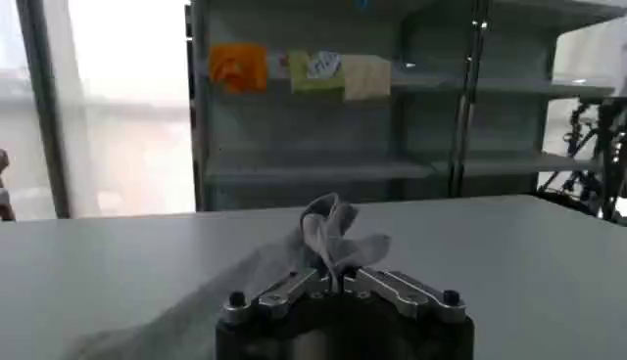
Q: 20 inches of clearance, enough for the cloth at <238, 60>? True or false?
A: True.
